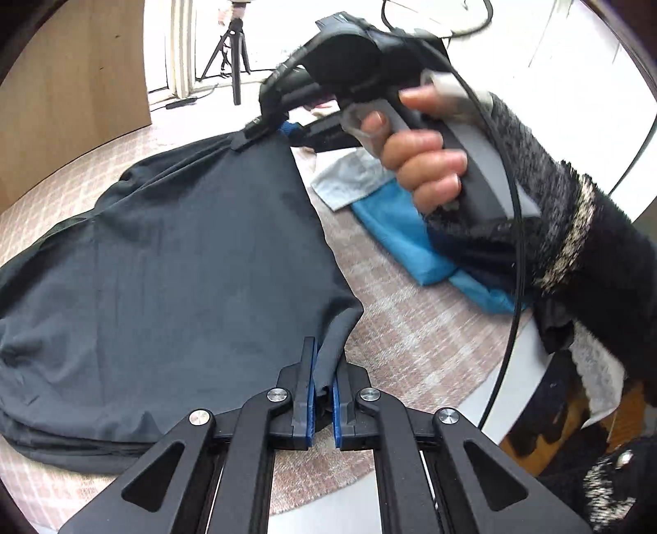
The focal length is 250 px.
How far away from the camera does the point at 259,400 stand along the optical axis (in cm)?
6.9

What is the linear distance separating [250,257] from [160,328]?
8.0cm

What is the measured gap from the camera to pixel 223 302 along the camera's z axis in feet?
0.504

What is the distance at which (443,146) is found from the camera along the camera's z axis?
0.113 meters

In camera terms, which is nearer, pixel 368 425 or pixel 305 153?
pixel 368 425

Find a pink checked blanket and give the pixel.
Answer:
[410,320]

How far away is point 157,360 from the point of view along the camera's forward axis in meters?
0.134

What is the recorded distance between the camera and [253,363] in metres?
0.137

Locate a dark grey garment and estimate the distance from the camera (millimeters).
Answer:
(172, 263), 161 millimeters

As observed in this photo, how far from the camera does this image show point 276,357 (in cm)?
13.6

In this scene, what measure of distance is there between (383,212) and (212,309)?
0.174m

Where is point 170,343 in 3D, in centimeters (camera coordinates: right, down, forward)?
(-10.0, 4.4, 14.1)

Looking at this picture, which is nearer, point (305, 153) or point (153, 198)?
point (153, 198)

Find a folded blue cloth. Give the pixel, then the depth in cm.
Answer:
(402, 234), 22.3 cm

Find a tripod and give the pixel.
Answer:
[232,57]

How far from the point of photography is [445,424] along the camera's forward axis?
5.6 centimetres

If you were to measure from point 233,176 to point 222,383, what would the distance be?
0.153 meters

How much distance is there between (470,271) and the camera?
20.6 cm

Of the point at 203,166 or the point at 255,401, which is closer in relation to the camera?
the point at 255,401

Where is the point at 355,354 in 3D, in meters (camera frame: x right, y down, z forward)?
(0.024, 0.057, 0.180)

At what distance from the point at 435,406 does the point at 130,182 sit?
1.063 feet
